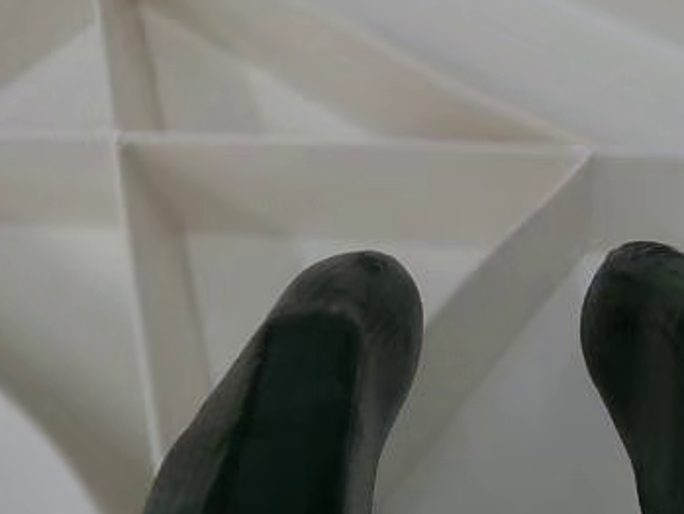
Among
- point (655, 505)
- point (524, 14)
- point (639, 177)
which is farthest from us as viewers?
point (524, 14)

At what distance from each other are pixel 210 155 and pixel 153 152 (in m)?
0.010

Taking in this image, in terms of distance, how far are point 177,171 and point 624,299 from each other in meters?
0.088

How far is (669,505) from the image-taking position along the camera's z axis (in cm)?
7.0

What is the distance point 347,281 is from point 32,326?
8.0 cm

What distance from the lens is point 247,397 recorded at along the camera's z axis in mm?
68

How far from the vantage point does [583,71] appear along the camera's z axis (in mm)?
164

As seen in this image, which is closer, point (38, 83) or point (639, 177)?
point (639, 177)

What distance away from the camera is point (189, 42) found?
18.9 centimetres

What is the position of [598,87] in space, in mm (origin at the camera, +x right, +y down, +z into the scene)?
(54, -36, 159)

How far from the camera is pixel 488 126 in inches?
6.11

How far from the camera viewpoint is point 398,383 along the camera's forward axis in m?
0.085

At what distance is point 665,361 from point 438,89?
0.097 m

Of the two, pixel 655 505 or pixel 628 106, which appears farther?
pixel 628 106

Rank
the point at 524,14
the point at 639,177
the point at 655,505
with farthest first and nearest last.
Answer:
the point at 524,14 → the point at 639,177 → the point at 655,505

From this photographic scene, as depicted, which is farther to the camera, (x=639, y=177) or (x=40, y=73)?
(x=40, y=73)

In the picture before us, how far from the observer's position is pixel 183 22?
0.191 metres

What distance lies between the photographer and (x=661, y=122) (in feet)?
0.490

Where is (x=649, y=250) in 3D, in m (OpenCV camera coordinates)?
(0.037, -0.001, 0.092)

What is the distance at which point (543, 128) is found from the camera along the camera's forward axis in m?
0.149

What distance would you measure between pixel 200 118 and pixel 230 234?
0.036 metres

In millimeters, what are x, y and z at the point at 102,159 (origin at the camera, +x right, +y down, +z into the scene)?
(-43, -18, 147)

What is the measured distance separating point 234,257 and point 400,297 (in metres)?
0.064
